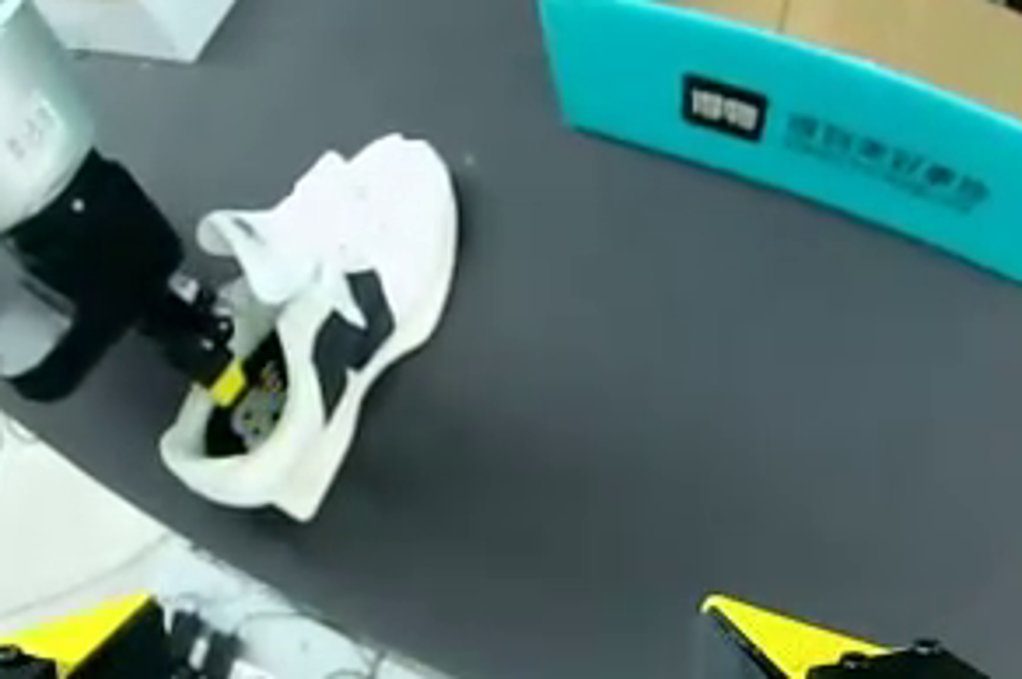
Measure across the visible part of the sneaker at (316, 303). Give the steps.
True size ≈ 24.4 cm
Edge pixels: (280, 509), (343, 157)
Size in pixels = √((343 − 280)² + (509 − 157)²) = 358 px
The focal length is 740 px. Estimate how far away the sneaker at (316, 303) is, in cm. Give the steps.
Depth = focal length × true size ÷ size in pixels = 740 × 24.4 ÷ 358 = 50.4 cm
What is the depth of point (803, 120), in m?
0.41
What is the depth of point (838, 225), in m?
0.47
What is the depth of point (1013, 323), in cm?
41.7
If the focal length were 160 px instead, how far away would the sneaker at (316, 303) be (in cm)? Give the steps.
Depth = focal length × true size ÷ size in pixels = 160 × 24.4 ÷ 358 = 10.9 cm
